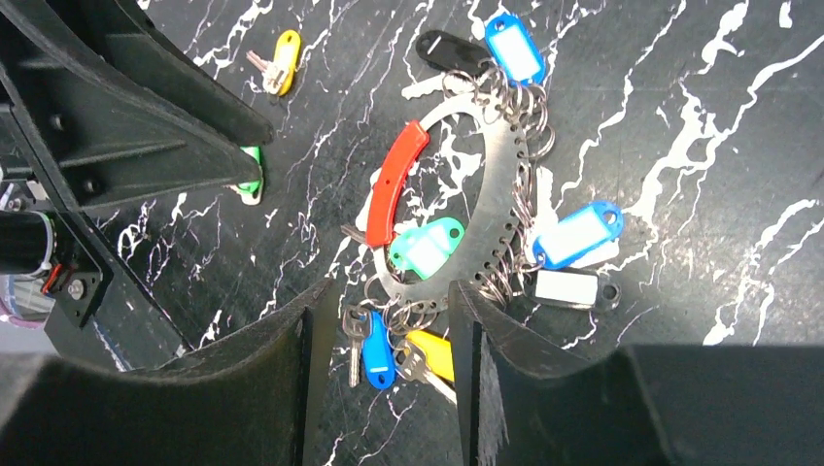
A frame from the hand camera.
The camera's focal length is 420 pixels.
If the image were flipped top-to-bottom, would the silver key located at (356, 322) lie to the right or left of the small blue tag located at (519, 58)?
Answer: left
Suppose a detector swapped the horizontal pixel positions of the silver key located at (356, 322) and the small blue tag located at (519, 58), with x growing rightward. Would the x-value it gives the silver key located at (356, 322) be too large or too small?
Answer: too large
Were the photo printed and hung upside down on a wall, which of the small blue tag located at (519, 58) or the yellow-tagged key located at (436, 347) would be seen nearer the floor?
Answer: the small blue tag
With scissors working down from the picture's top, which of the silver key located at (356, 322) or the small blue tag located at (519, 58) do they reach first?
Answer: the small blue tag
